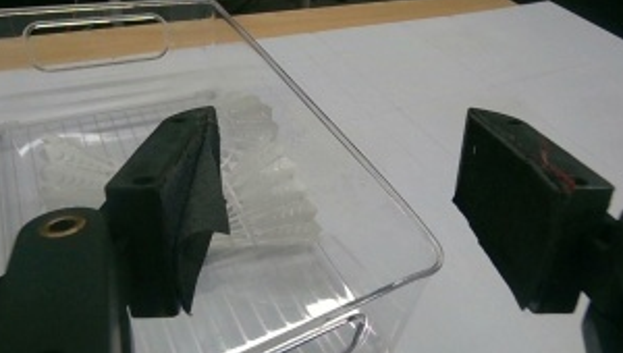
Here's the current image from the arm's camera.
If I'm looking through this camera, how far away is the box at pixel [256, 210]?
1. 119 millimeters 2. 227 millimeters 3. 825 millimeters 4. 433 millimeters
2
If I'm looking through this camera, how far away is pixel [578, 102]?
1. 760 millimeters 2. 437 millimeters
2
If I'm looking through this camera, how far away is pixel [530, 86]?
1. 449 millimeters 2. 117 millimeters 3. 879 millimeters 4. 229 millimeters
1
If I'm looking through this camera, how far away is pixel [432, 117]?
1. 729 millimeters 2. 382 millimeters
2
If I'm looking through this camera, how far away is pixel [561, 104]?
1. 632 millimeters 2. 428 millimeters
2
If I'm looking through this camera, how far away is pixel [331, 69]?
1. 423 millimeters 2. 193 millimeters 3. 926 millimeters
1
